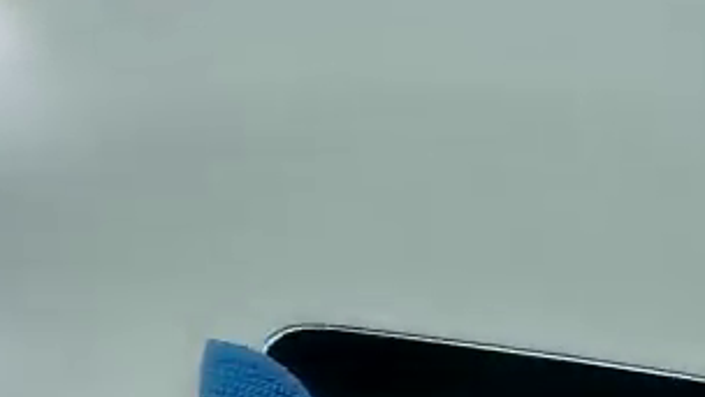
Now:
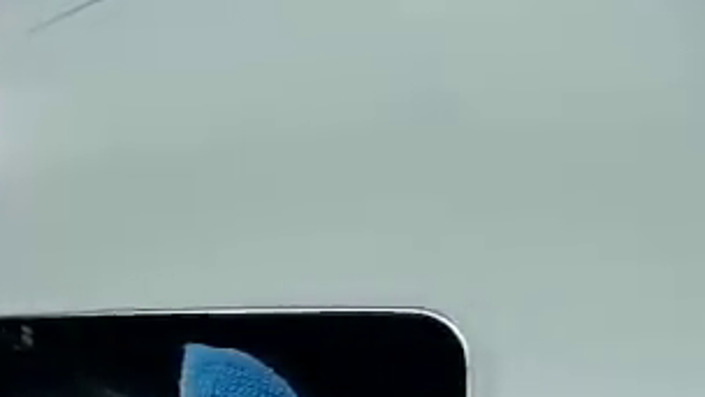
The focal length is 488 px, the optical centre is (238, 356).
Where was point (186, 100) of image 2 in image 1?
[558, 86]
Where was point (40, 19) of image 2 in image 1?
out of view
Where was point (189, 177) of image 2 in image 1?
[612, 191]
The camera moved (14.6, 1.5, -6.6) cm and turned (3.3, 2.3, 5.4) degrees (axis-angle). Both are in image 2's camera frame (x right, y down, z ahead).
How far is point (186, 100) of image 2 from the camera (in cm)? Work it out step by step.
Same point in image 1: (558, 86)
Lens distortion: too large to triangulate
Depth by eye: about 22.9 cm
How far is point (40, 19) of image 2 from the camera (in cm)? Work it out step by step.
Same point in image 1: out of view, so can't triangulate
Depth by eye: about 39.4 cm
